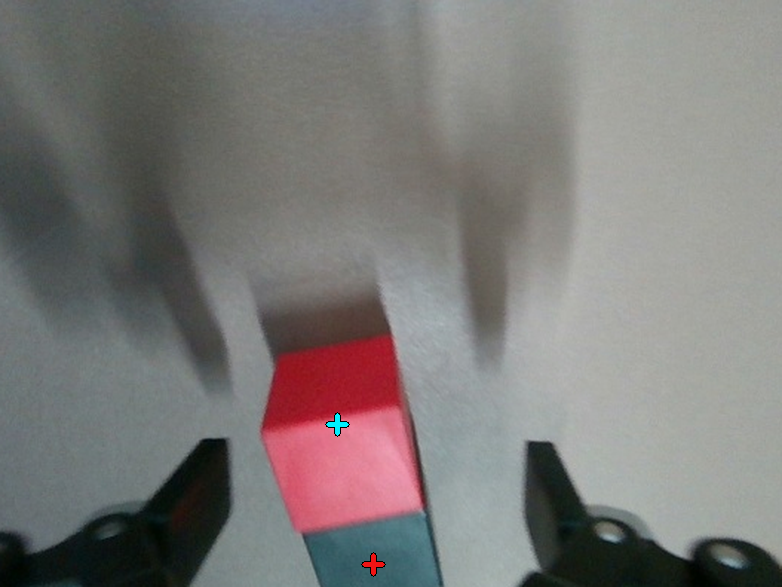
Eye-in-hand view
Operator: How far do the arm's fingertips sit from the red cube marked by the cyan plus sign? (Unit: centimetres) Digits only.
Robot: 4.3
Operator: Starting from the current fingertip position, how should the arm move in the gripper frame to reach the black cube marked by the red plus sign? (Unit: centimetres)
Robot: 0.0 left, 1.2 down, 1.9 back
